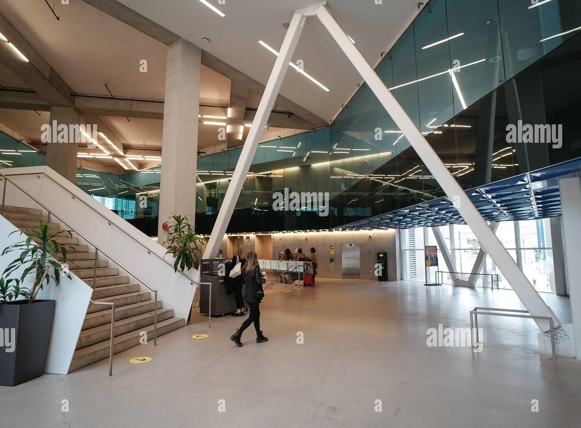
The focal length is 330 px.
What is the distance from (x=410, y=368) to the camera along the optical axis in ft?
14.6

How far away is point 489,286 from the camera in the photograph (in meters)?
15.3

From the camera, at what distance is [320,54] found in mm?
10688

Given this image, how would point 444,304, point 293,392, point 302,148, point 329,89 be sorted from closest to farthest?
1. point 293,392
2. point 444,304
3. point 329,89
4. point 302,148

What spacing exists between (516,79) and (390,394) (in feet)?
16.3

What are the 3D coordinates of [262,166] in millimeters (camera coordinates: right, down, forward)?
(-1717, -2876, 20354)

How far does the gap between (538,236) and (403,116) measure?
1281cm

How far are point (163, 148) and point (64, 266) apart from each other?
5879mm

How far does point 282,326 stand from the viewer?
721cm

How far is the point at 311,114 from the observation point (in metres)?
15.7

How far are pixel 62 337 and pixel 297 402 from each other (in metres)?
3.35

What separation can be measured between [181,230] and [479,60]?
749 centimetres

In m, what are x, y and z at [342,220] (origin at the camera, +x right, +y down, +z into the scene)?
(2.53, 0.32, 15.79)

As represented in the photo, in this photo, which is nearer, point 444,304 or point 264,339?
point 264,339

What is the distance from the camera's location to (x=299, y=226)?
18.9m

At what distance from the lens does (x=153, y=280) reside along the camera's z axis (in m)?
7.99

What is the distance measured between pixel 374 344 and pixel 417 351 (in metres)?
0.77

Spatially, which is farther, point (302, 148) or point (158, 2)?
point (302, 148)

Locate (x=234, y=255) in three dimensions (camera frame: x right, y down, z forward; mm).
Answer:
(-1449, 1085, 8530)

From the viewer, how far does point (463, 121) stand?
6292 millimetres

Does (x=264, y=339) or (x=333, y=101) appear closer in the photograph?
(x=264, y=339)

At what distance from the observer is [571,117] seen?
4061mm

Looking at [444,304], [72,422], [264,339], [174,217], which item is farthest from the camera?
[444,304]
